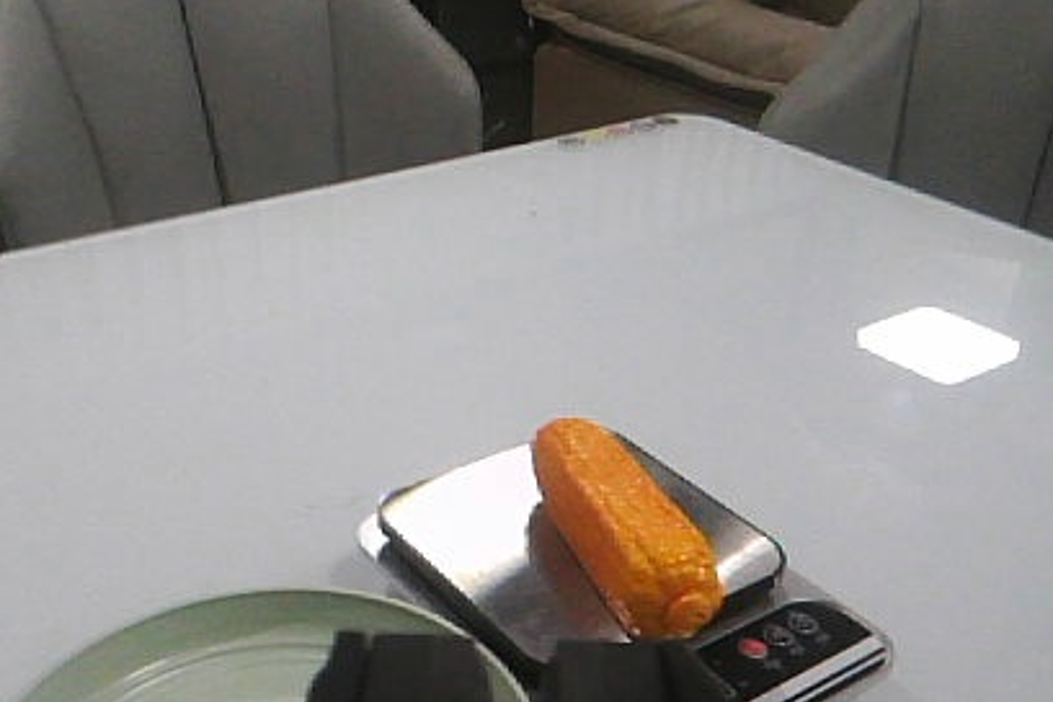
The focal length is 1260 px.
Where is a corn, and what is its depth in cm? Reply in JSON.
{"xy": [651, 563], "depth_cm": 47.1}
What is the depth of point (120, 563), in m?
0.58
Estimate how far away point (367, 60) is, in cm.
123.2
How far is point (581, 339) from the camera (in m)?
0.79
